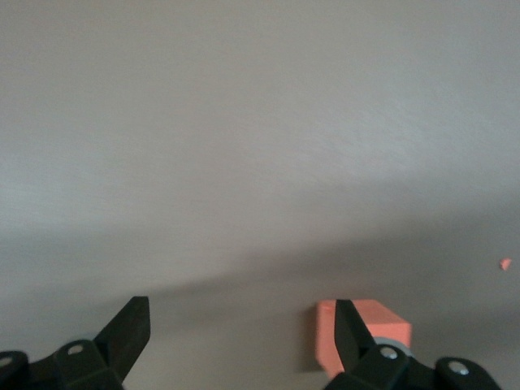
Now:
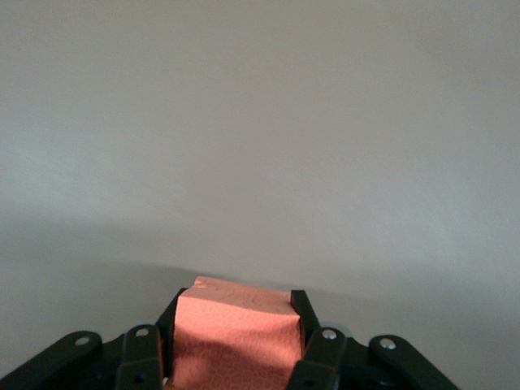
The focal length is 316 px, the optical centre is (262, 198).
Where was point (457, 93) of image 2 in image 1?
[380, 18]
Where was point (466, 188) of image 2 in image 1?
[407, 103]
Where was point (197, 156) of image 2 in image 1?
[168, 142]
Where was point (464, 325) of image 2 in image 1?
[429, 216]
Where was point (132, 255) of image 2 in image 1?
[140, 247]
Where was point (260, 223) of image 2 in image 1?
[243, 185]
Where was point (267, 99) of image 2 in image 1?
[215, 71]
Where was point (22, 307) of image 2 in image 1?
[60, 322]
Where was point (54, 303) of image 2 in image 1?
[87, 309]
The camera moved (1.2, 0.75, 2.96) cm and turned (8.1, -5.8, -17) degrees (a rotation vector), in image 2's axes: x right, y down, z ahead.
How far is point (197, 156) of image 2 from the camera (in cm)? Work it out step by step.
Same point in image 1: (168, 142)
Lens distortion: small
Without the rotation = (168, 142) rotated by (-8.1, 5.8, 17) degrees = (216, 168)
Shift in x = 216 - 197 = 19 px
Pixels from centre = 216 - 262 = -46 px
Depth = (focal length · move right - pixels from centre · move ahead) / shift = (316 · 1.2 - (-46) · 2.96) / 19 = (379.2 - (-136.16)) / 19 = 515.36 / 19 = 27.1 cm
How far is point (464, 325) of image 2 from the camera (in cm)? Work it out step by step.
Same point in image 1: (429, 216)
Lens distortion: small
Without the rotation = (429, 216) rotated by (-8.1, 5.8, 17) degrees = (457, 321)
Shift in x = 457 - 464 = -7 px, too small to triangulate
Depth by eye ≈ 26.4 cm
